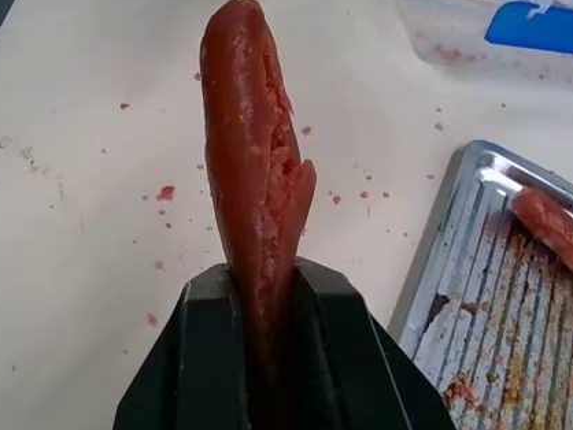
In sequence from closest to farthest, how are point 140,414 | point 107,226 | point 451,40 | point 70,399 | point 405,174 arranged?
point 140,414 → point 70,399 → point 107,226 → point 405,174 → point 451,40

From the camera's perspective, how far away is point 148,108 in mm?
233

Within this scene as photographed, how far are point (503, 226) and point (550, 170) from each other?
0.06 m

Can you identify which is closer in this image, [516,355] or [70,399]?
[70,399]

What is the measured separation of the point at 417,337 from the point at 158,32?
183mm

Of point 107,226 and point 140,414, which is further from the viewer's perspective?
point 107,226

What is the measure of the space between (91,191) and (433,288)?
0.460 ft

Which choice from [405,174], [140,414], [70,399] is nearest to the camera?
[140,414]

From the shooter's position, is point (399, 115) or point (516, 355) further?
point (399, 115)

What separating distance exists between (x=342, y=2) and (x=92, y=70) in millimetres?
156

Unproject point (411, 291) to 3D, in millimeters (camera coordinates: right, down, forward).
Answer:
(49, 30, 219)

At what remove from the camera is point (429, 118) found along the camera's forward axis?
0.938 feet

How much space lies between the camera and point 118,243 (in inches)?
7.61

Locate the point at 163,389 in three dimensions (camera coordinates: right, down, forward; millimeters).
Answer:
(-15, 21, 64)

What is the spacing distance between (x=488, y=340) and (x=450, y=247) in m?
0.04

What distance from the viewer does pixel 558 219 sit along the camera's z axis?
0.25m

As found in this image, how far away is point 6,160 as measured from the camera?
0.651 ft

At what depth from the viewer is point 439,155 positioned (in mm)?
272

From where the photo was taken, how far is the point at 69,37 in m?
0.24

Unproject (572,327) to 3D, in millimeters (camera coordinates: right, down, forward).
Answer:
(120, 48, 236)

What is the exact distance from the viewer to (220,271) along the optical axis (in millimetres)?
87

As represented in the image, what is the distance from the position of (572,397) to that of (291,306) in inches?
7.17

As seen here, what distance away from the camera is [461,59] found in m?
0.32
